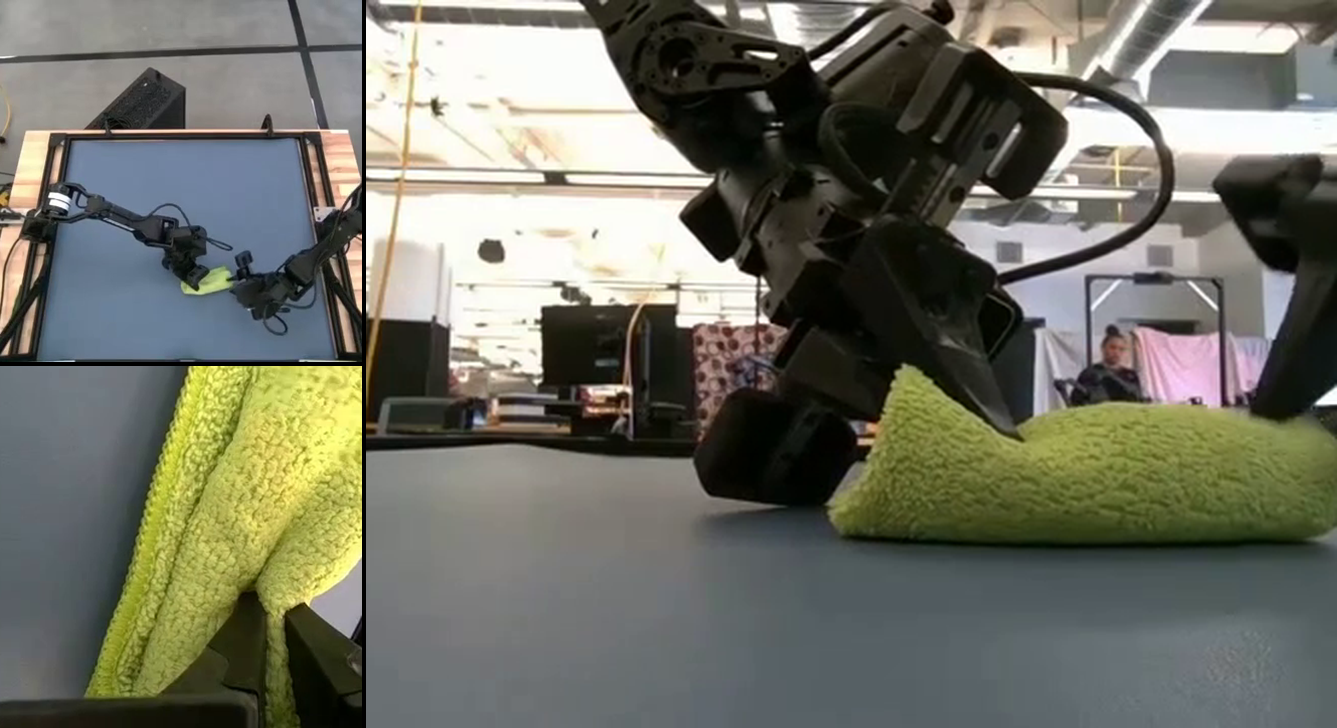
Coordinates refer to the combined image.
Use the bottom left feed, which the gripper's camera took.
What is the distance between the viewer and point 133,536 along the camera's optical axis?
10.4 centimetres

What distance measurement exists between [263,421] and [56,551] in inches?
2.20

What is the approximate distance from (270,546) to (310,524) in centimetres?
1.1

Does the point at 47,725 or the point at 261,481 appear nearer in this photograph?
the point at 47,725

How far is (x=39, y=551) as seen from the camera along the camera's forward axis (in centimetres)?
9.0

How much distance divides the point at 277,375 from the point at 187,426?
0.078 ft

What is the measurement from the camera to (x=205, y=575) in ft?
0.317

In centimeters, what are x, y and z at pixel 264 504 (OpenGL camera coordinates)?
(2.0, 1.0, -9.3)

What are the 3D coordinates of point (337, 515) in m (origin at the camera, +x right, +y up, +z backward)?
(0.039, 0.008, -0.093)

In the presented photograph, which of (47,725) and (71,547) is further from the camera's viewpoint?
(71,547)

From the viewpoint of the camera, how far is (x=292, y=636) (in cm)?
8.1

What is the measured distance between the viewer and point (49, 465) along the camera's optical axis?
0.083 meters

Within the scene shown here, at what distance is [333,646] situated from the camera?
71mm

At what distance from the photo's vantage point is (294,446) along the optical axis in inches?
3.53

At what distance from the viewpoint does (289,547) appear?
0.315ft

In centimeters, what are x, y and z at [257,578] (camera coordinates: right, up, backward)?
(2.0, -0.8, -10.1)

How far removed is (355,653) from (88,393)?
2.84 inches

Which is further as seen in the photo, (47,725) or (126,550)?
(126,550)

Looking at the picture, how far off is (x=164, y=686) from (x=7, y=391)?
7.4 cm

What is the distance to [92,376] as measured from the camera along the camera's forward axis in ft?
0.262

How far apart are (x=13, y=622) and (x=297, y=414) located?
80 millimetres
